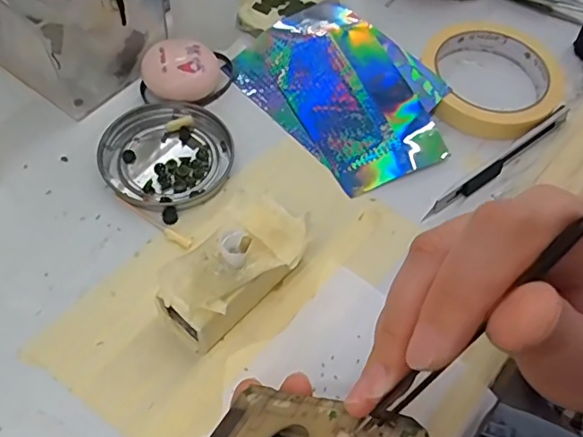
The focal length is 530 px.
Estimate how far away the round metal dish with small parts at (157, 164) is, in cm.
32.9
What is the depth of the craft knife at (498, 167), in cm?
34.1
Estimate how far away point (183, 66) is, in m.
0.339
